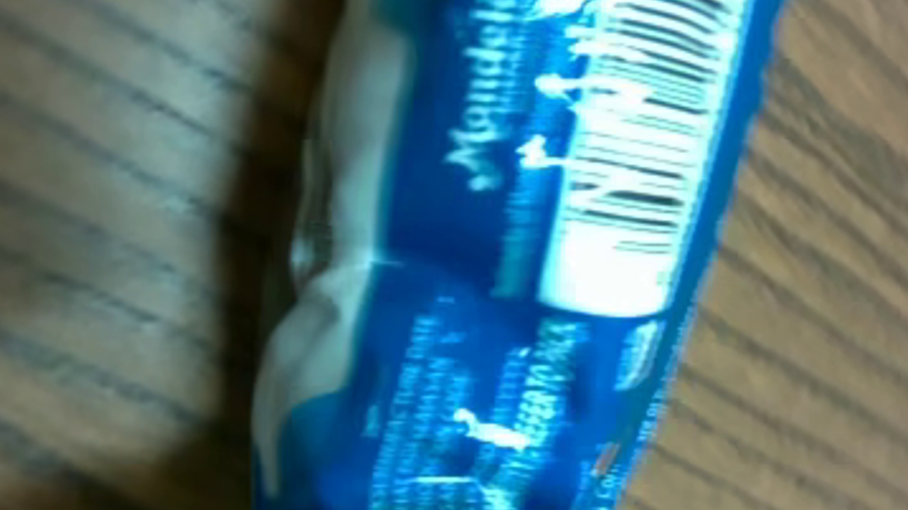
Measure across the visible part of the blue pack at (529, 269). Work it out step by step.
True size ~ 3.9 cm
Endpoints: (301, 216), (691, 308)
Size in pixels = sqrt((691 - 301)**2 + (308 - 216)**2) = 401 px
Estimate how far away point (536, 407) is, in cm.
7.3
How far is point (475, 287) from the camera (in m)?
0.072
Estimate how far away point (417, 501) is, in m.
0.073
